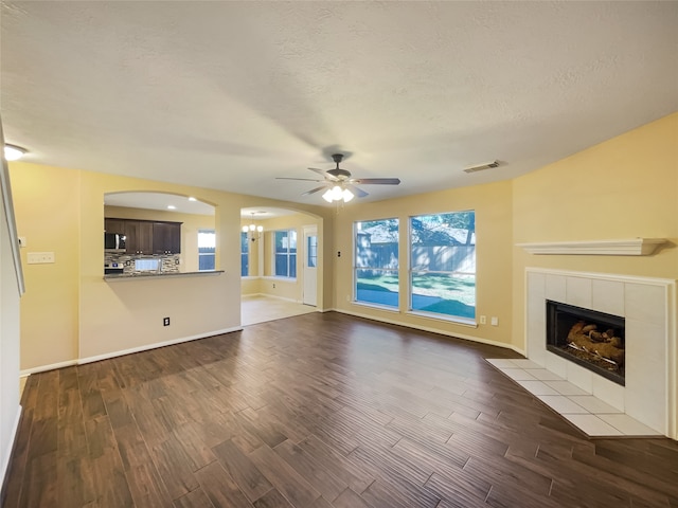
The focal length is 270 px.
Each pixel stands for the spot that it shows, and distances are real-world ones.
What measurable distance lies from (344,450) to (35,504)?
5.96 feet

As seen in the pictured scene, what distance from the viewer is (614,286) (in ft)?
8.25

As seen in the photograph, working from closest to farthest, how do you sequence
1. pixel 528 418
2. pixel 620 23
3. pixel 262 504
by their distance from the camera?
pixel 620 23 < pixel 262 504 < pixel 528 418

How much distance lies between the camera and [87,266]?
11.6 feet

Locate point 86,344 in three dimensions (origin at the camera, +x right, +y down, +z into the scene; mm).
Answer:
(-3304, 1184, 3510)

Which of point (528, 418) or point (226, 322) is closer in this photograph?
point (528, 418)

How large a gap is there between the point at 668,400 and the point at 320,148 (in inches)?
141

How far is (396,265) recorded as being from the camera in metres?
5.54

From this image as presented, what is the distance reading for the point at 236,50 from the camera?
142 centimetres

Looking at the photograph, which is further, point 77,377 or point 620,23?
point 77,377

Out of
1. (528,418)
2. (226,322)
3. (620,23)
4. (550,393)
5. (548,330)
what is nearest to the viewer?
(620,23)

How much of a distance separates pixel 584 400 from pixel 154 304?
5381mm

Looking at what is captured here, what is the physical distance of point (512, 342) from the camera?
396cm

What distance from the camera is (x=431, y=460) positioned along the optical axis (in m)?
1.84

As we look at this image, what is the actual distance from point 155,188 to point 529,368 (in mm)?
5641

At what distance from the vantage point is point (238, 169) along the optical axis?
11.3 ft

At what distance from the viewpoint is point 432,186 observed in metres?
4.42

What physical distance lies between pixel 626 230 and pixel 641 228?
0.37ft

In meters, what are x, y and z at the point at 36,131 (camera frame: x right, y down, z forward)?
(-2.64, -1.07, 2.34)

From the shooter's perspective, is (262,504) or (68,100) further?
(68,100)

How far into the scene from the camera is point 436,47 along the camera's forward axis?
140cm

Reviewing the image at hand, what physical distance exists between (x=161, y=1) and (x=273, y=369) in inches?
129

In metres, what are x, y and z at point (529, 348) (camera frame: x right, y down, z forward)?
(2.53, 1.26, 3.57)
